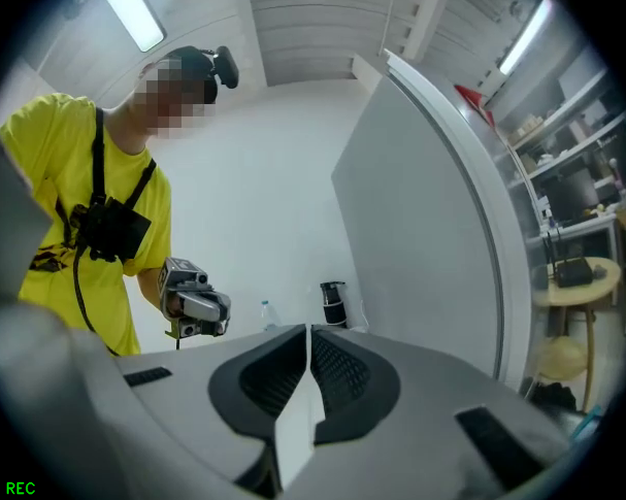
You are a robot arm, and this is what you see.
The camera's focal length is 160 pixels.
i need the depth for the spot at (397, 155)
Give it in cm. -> ~31.8 centimeters
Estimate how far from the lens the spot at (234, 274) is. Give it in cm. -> ~72.7 centimeters
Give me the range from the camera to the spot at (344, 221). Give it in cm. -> ~66.4 centimeters
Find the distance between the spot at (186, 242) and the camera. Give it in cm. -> ~75.0 centimeters
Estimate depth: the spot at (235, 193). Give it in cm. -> ~80.5 centimeters
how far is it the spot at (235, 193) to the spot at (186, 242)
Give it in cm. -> ~41.1 centimeters
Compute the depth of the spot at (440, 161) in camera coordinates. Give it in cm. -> ~22.2 centimeters
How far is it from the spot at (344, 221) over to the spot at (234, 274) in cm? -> ~59.2 centimeters
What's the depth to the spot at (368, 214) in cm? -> ~49.5 centimeters
